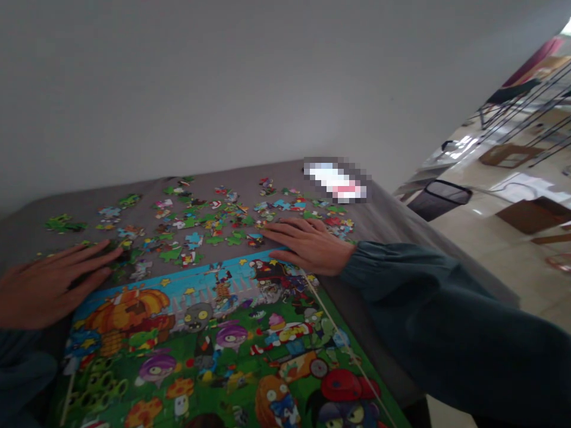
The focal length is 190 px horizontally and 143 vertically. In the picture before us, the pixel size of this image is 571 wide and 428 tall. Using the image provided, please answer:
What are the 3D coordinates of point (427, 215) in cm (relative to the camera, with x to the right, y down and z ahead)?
(87.4, 0.9, 125.8)

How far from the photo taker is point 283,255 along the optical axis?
276 millimetres

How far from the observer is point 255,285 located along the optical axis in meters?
0.259

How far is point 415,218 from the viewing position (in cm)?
38.2

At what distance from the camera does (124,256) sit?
10.54 inches

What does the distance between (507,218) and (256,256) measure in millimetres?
1900

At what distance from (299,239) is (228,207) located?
166 mm

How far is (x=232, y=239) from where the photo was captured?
1.015 ft

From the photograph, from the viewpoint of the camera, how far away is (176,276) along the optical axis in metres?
0.254

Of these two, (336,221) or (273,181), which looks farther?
(273,181)

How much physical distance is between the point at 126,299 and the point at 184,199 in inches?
8.78

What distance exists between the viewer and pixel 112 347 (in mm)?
190

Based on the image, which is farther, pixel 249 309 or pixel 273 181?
pixel 273 181

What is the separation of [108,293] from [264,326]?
207 mm

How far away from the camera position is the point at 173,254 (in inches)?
10.92

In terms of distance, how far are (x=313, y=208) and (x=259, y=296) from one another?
224 mm

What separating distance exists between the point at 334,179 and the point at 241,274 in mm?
329

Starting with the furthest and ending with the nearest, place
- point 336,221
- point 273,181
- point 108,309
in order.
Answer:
point 273,181, point 336,221, point 108,309

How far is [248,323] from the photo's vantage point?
0.729ft

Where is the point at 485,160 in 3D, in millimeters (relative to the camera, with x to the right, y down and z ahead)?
(1921, -693, 2016)

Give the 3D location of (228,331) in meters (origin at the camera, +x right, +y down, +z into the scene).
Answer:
(-0.066, 0.180, 0.214)

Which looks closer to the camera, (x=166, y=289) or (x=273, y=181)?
(x=166, y=289)

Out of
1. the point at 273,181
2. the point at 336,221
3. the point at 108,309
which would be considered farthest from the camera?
the point at 273,181
